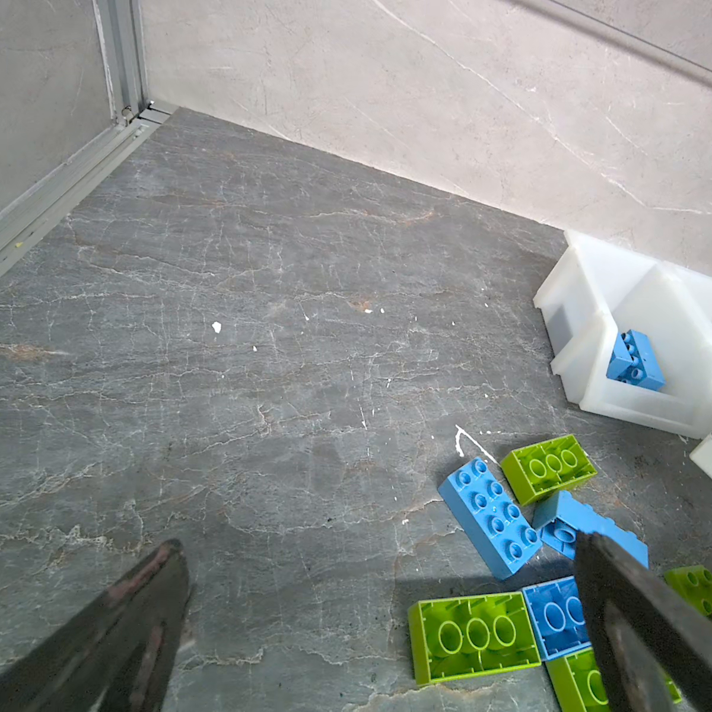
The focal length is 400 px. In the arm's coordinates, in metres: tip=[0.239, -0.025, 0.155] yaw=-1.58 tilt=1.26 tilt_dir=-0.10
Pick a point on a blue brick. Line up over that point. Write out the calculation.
Blue brick: at (504, 537)
Spot straight below the gripper: (304, 667)
Error right in the image ≈ 0.114 m
Error up in the image ≈ 0.062 m
Image right, in the arm's axes = (cos(yaw), sin(yaw)) = (cos(-1.58), sin(-1.58)) = (-0.009, -1.000)
Image up, in the arm's axes = (-sin(yaw), cos(yaw)) = (1.000, -0.009)
Move = error right × image right + error up × image up = 0.114 × (-0.009, -1.000) + 0.062 × (1.000, -0.009) = (0.061, -0.115) m
New position = tip + move = (0.239, -0.025) + (0.061, -0.115) = (0.300, -0.140) m
Length of the move = √(0.061² + (-0.115)²) = 0.130 m
Lined up before the move (within 0.02 m)? 0.130 ≥ 0.02, so no
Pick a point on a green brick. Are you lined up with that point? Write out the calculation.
Green brick: at (473, 636)
Spot straight below the gripper: (304, 667)
Error right in the image ≈ 0.086 m
Error up in the image ≈ 0.013 m
Image right, in the arm's axes = (cos(yaw), sin(yaw)) = (cos(-1.58), sin(-1.58)) = (-0.009, -1.000)
Image up, in the arm's axes = (-sin(yaw), cos(yaw)) = (1.000, -0.009)
Move = error right × image right + error up × image up = 0.086 × (-0.009, -1.000) + 0.013 × (1.000, -0.009) = (0.012, -0.086) m
New position = tip + move = (0.239, -0.025) + (0.012, -0.086) = (0.251, -0.111) m
Length of the move = √(0.012² + (-0.086)²) = 0.087 m
Lined up (within 0.02 m)? 0.087 ≥ 0.02, so no
